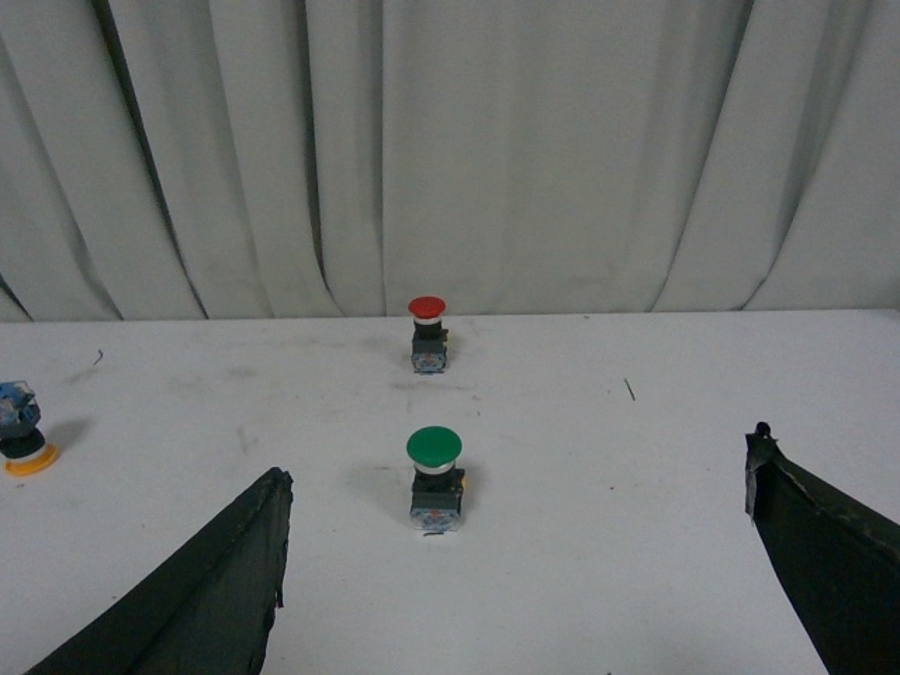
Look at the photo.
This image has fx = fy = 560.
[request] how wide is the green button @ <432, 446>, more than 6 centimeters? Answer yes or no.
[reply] No
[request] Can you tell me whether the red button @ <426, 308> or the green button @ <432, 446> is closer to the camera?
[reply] Looks like the green button.
